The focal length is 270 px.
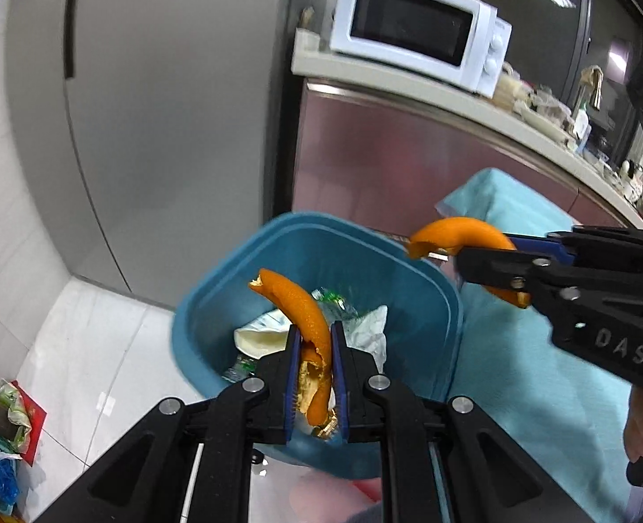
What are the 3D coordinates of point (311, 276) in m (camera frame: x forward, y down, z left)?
(0.310, 0.017, 0.011)

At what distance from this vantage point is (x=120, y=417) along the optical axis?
60.3cm

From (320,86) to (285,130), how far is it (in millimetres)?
127

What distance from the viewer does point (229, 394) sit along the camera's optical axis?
0.071 metres

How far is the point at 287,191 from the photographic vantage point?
636 millimetres

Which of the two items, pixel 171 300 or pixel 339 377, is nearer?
pixel 339 377

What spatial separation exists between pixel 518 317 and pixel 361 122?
44.4 centimetres

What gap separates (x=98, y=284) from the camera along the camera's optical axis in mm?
880

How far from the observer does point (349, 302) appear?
0.314 meters

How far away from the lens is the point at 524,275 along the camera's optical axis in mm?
108

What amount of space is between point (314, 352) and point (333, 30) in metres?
0.710

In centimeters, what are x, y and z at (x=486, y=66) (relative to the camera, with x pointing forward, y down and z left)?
(48.0, -50.4, -43.4)

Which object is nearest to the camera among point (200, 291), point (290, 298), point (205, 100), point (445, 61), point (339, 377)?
point (339, 377)

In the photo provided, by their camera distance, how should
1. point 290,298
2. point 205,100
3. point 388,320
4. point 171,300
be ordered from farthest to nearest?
point 171,300 → point 205,100 → point 388,320 → point 290,298

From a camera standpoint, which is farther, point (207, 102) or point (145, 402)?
point (145, 402)

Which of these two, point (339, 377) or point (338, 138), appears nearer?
point (339, 377)

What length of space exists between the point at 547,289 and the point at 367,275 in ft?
0.659

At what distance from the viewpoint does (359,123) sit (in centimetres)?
47.8

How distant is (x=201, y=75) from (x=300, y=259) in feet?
1.169

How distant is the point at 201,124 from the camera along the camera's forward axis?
0.414 m

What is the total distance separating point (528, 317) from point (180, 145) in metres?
0.576

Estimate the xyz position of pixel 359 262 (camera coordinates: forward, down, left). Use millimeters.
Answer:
(284, 1, -39)

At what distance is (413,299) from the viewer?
0.909 feet
